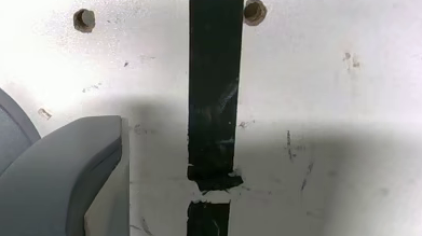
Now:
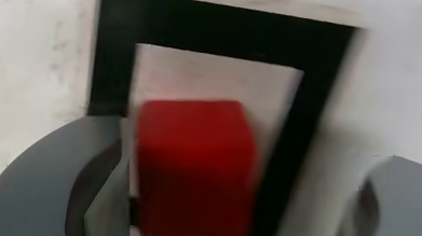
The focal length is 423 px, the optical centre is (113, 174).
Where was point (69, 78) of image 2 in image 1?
out of view
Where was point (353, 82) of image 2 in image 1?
out of view
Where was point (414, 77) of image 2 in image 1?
out of view
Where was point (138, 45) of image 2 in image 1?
out of view
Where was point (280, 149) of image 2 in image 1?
out of view
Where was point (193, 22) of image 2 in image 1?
out of view
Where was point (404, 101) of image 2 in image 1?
out of view
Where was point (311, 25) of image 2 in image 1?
out of view
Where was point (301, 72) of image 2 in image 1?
out of view
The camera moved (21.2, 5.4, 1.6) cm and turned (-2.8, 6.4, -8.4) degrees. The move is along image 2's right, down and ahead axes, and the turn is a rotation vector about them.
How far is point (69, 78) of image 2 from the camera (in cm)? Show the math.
Same point in image 1: out of view, so can't triangulate
Depth by eye ≈ 17.1 cm
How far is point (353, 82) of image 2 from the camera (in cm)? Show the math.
Same point in image 1: out of view, so can't triangulate
Depth by eye ≈ 16.1 cm
